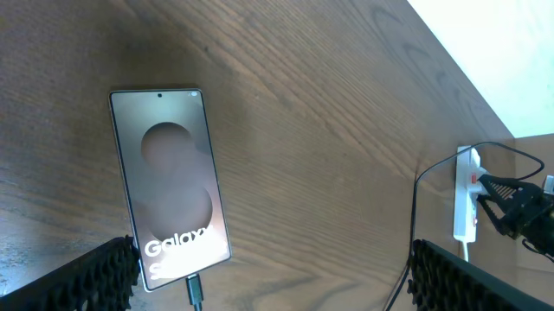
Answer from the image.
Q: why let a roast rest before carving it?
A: Resting lets the juices settle back into the meat, so less runs out when you cut it.
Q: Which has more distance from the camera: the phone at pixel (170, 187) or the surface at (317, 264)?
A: the surface at (317, 264)
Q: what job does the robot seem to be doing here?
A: It seems to involve plugging in or charging a phone, though the exact step isn't clear.
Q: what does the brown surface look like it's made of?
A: It looks like wood or a wood-grain laminate.
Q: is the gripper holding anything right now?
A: No, the jaws are open and nothing is gripped between them.
